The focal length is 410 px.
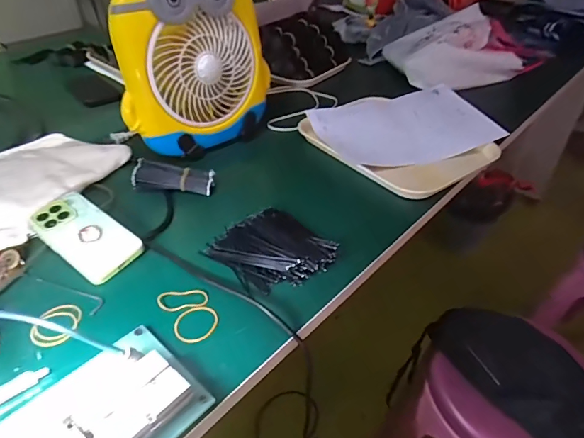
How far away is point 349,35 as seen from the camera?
119.2cm

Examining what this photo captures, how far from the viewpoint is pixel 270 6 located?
102.3 centimetres

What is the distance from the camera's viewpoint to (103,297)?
471mm

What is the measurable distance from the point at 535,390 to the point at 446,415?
5.51 inches

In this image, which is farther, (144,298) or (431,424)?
(431,424)

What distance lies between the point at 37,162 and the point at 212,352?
1.477ft

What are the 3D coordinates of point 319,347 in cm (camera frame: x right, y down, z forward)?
(8.9, 40.7, 131.3)

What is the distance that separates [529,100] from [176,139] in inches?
38.88

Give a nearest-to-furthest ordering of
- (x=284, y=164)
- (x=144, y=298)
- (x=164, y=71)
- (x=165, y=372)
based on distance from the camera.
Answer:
(x=165, y=372) → (x=144, y=298) → (x=164, y=71) → (x=284, y=164)

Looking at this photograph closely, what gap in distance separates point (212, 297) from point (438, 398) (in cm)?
44.9

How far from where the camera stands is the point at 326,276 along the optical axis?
488 mm

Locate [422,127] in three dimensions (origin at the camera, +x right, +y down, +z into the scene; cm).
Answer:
(23.7, -16.5, 75.1)

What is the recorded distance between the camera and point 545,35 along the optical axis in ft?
3.968

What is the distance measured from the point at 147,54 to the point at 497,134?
562 mm

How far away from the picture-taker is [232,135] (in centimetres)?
72.8

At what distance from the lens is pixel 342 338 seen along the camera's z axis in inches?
53.39

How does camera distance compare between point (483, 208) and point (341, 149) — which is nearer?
point (341, 149)

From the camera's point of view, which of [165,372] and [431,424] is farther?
[431,424]

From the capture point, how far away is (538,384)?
0.606m

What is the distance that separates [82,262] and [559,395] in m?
0.673

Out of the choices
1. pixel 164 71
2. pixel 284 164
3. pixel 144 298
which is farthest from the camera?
pixel 284 164

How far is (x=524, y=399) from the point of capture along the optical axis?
2.020 feet

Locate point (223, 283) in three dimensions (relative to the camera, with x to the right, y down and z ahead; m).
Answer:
(-0.079, 0.075, 0.482)
